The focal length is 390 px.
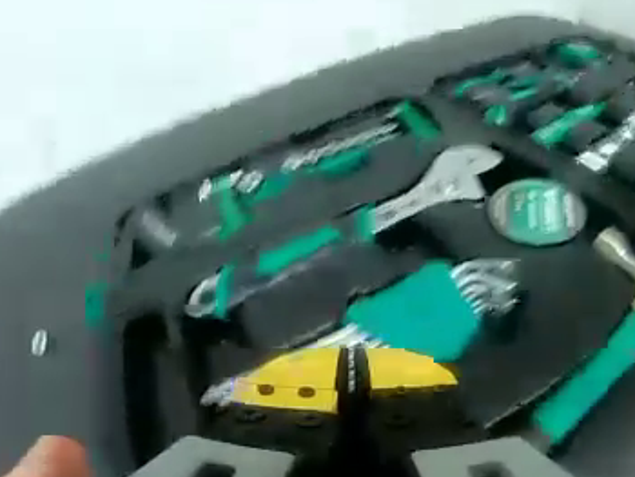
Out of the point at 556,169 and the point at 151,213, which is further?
the point at 151,213

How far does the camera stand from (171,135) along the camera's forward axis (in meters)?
0.487

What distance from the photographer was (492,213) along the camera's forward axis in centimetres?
19.0

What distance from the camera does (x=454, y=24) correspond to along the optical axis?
1.904ft

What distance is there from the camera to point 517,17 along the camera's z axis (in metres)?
0.571

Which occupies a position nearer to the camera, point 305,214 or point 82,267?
point 305,214

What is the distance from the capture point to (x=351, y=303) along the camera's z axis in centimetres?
17.4

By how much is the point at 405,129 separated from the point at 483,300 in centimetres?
17.2

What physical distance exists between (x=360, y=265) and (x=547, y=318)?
3.65 inches

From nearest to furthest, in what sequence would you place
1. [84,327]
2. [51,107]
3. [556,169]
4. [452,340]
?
[452,340]
[556,169]
[84,327]
[51,107]

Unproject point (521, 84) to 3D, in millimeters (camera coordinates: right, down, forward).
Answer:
(191, -140, 302)

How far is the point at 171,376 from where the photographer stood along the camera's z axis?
16.7 centimetres

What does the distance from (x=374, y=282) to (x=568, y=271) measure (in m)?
0.092

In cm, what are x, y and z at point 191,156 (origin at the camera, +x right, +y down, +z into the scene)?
(-13.7, -8.4, 39.3)

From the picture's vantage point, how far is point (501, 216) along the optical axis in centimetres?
18.7

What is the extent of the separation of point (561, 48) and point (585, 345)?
38.6 centimetres

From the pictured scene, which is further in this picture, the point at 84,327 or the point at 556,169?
the point at 84,327

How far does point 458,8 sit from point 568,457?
0.693m

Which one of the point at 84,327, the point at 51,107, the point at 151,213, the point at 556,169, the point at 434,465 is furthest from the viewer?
the point at 51,107

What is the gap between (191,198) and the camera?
28.8cm

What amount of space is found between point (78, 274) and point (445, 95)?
36.1cm

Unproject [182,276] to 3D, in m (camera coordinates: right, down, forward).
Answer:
(-0.080, 0.025, 0.220)

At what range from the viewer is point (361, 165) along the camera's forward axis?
0.260 metres
